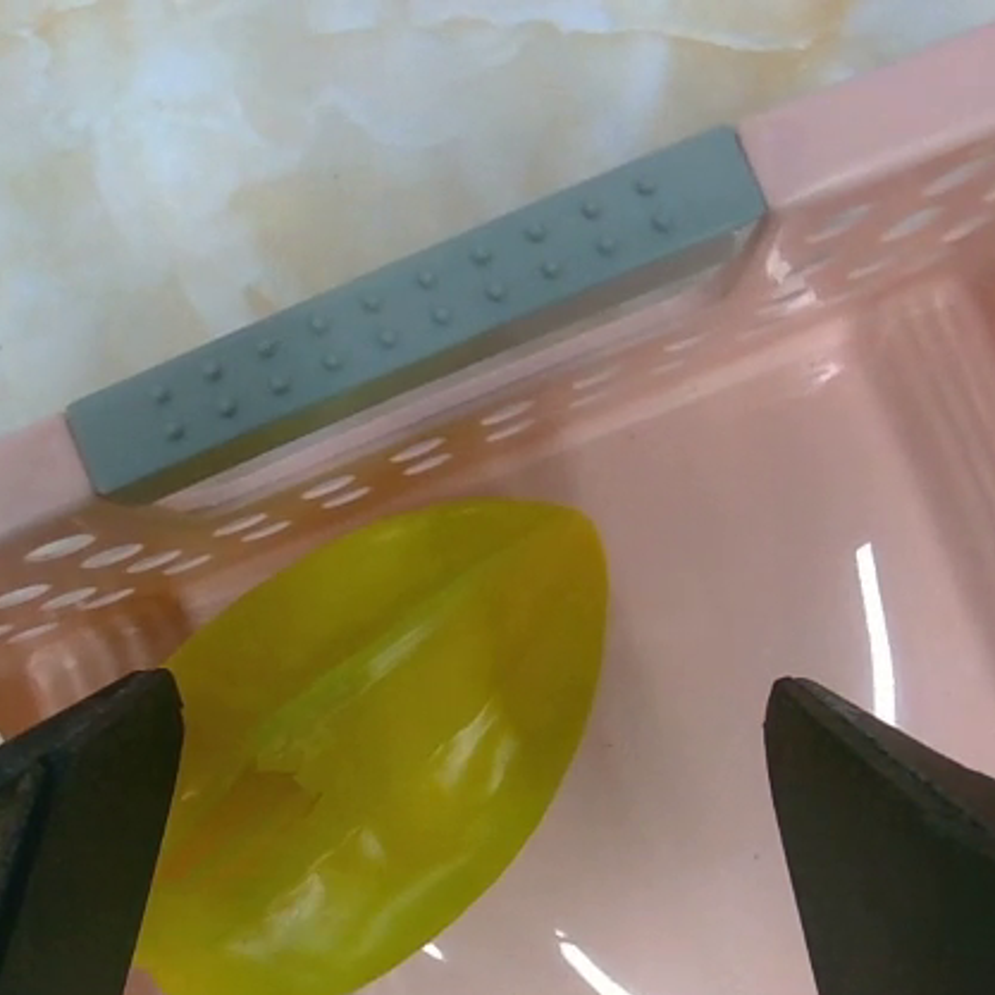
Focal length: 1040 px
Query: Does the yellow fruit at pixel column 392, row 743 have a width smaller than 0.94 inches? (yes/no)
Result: no
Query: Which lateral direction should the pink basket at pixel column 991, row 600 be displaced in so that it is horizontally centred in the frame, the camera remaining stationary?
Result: left
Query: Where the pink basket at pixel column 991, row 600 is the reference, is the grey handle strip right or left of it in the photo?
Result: left
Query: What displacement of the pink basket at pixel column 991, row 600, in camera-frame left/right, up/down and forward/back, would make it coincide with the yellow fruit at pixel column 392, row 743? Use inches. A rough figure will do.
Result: left: 4, down: 1 and back: 2
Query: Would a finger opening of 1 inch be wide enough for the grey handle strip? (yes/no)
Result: yes
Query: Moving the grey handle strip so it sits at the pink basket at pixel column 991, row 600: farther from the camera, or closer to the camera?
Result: farther
